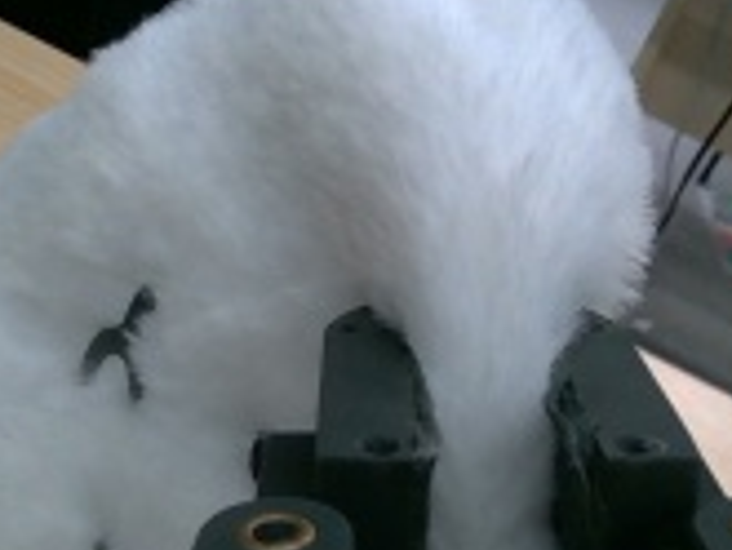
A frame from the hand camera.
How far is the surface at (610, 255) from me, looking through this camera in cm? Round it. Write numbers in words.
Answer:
ten centimetres
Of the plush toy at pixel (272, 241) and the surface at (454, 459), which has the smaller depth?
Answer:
the surface at (454, 459)
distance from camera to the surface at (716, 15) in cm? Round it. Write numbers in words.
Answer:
one hundred twenty-nine centimetres
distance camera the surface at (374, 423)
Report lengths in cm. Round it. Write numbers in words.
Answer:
eight centimetres
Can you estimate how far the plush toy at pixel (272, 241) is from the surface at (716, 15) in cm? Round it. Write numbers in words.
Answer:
one hundred thirty-two centimetres
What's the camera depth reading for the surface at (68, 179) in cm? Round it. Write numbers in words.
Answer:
thirteen centimetres
